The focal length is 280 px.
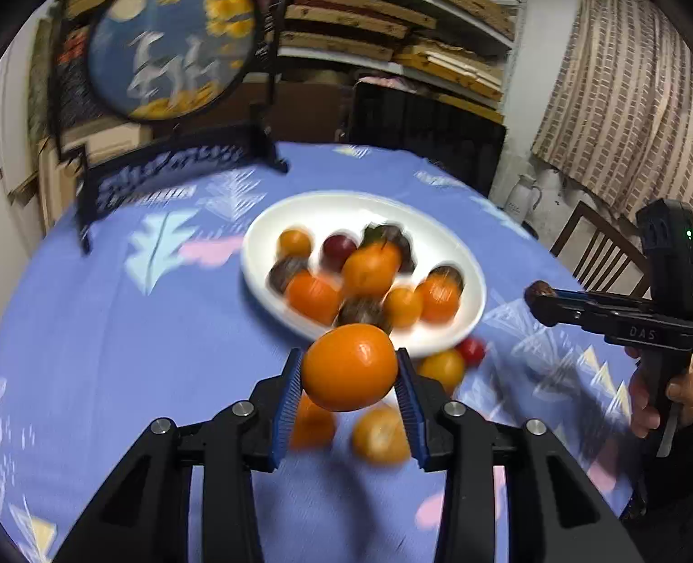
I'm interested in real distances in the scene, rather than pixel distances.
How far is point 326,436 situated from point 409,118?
1.382m

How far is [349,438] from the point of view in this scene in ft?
0.569

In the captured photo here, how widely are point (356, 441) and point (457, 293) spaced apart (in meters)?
0.170

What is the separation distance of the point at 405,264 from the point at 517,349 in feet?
0.531

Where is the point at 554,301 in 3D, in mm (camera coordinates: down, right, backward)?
(14, 153, -163)

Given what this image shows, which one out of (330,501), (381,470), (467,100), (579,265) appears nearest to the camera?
(330,501)

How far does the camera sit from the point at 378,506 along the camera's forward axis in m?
0.137

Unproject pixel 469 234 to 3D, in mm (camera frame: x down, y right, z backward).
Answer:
(-80, 207, -433)

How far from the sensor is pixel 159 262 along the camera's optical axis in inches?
10.40

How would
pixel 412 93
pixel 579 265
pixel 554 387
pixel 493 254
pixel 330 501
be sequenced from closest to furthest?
pixel 330 501, pixel 554 387, pixel 493 254, pixel 579 265, pixel 412 93

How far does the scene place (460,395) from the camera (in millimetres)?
214

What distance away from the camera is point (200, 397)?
0.564 ft

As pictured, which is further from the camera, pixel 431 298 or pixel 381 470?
pixel 431 298

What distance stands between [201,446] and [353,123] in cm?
130.7

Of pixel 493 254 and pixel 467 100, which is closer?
pixel 493 254

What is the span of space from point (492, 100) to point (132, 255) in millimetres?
1885

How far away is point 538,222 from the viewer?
131.6cm

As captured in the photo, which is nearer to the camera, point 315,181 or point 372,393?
point 372,393

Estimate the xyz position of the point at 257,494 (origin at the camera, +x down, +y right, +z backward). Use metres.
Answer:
(0.133, -0.056, -0.131)

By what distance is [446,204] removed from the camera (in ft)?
1.657

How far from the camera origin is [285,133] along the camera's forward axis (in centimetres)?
110.9

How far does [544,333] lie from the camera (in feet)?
0.949

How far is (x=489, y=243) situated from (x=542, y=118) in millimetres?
1466
